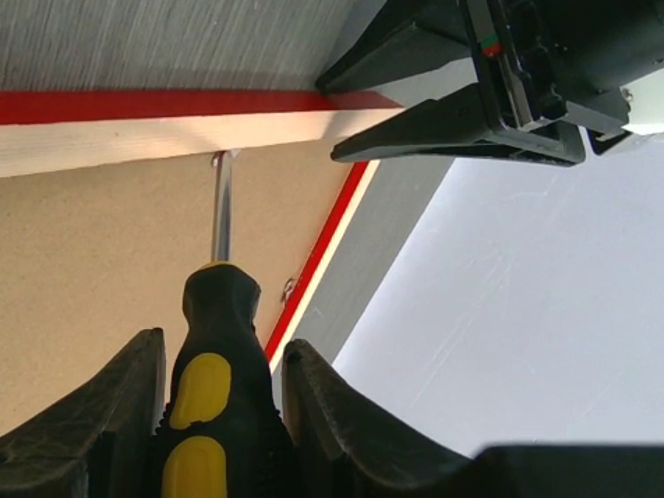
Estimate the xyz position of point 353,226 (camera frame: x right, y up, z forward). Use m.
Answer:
(0.015, 0.017, 0.475)

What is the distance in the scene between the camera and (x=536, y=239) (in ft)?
2.009

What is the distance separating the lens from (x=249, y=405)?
0.367ft

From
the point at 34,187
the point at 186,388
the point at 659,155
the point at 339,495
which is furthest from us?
the point at 659,155

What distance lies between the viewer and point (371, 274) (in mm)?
607

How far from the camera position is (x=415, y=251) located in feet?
2.149

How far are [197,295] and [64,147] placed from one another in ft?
0.248

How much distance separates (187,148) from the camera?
0.234 meters

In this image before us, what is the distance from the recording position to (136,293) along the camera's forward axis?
27.3 cm

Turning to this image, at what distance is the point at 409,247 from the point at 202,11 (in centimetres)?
47.0

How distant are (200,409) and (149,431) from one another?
1.8 centimetres

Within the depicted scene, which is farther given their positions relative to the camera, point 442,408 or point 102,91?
point 442,408

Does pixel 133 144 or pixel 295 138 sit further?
pixel 295 138

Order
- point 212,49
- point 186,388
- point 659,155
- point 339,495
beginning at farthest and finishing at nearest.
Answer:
point 659,155 → point 212,49 → point 186,388 → point 339,495

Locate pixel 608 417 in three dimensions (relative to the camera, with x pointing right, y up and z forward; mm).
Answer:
(262, -163, 620)

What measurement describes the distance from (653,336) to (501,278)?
138 millimetres

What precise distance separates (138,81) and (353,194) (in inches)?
8.76

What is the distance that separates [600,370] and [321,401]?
1.914ft

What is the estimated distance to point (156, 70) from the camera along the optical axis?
206 mm

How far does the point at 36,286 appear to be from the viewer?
0.698ft

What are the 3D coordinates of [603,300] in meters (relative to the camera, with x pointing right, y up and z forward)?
(0.248, -0.049, 0.603)

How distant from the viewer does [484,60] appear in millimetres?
246

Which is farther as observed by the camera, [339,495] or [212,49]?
[212,49]
